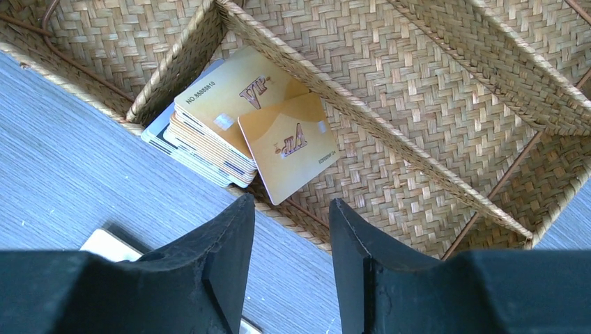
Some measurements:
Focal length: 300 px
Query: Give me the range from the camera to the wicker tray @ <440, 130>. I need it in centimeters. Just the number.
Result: 24.1
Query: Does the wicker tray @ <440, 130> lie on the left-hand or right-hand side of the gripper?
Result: right
